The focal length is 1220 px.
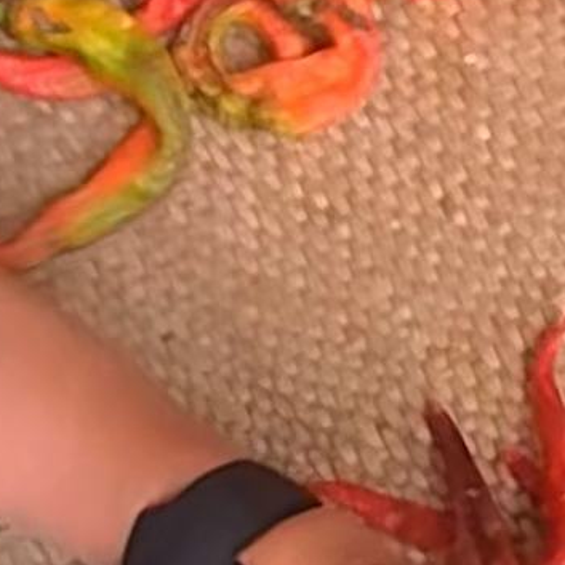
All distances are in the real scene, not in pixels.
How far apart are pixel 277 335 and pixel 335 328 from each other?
0.88 inches

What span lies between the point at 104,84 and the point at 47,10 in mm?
37

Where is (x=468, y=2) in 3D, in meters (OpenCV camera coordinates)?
(0.080, -0.121, 0.517)

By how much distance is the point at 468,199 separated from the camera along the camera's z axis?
1.594 feet

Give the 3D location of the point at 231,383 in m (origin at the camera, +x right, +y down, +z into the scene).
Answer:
(-0.019, 0.038, 0.473)

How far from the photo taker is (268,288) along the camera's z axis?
0.49 meters

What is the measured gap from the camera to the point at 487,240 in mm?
478

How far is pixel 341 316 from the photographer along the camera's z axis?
47.8 centimetres

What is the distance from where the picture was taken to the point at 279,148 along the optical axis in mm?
506

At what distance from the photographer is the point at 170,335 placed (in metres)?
0.48

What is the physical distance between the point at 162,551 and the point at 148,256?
0.611 ft

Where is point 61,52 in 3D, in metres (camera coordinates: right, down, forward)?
(-0.088, -0.093, 0.493)

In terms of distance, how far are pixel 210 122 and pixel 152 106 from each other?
2.6 centimetres

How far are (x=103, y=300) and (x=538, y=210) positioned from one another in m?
0.17

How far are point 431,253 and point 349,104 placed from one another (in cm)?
7.1

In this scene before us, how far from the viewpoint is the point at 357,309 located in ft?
1.57

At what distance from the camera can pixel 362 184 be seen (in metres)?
0.50

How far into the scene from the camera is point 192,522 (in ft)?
1.06
